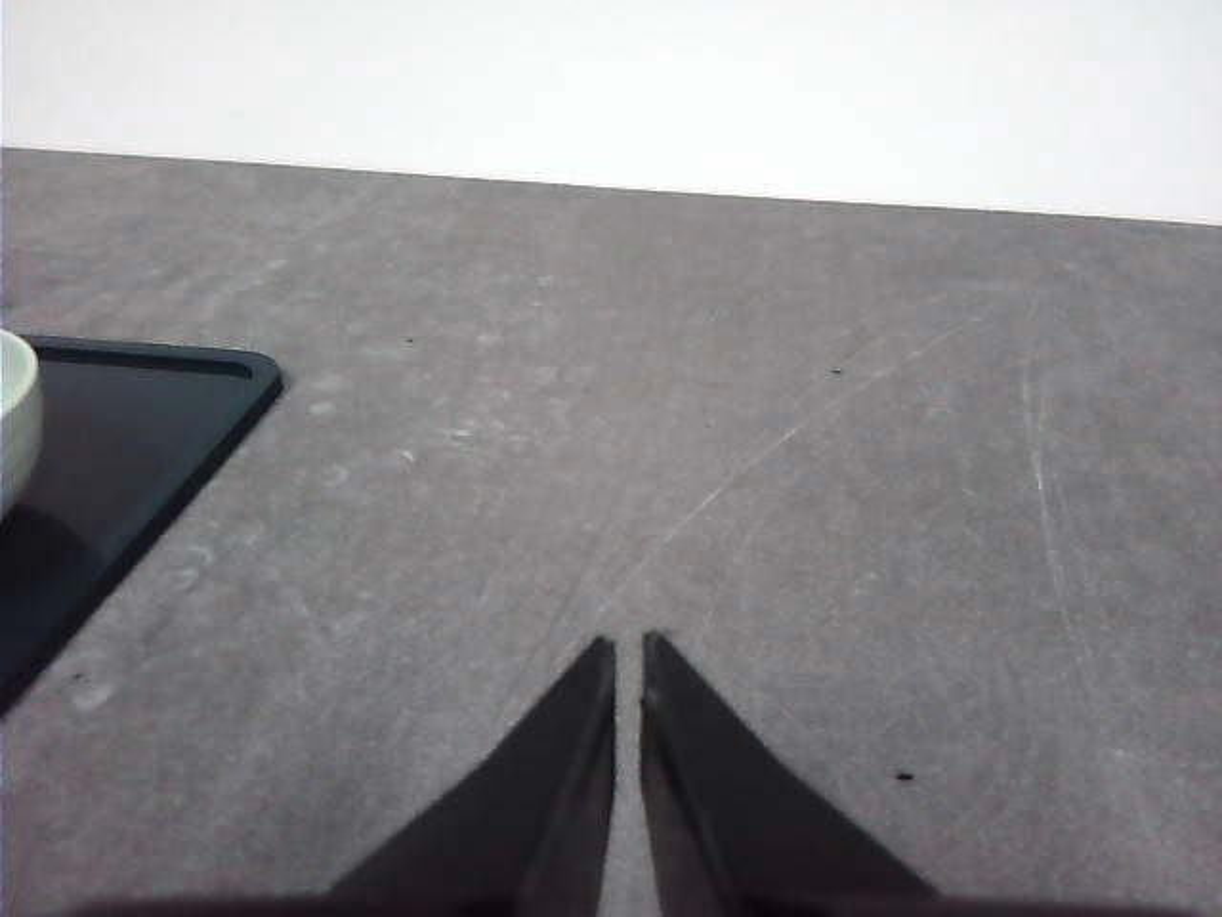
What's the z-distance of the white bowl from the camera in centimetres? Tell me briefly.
Measured from the camera, the white bowl is 28.1 centimeters away.
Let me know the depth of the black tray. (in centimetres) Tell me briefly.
The distance between the lens and the black tray is 37.0 centimeters.
